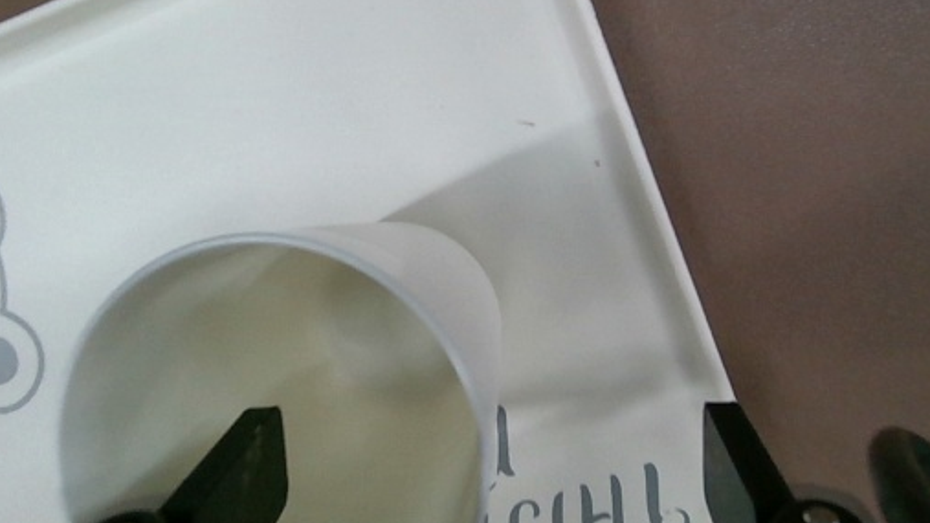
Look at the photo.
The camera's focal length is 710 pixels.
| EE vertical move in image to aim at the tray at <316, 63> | Up. |
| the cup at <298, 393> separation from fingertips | 6 centimeters. |
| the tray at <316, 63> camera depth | 20 centimeters. |
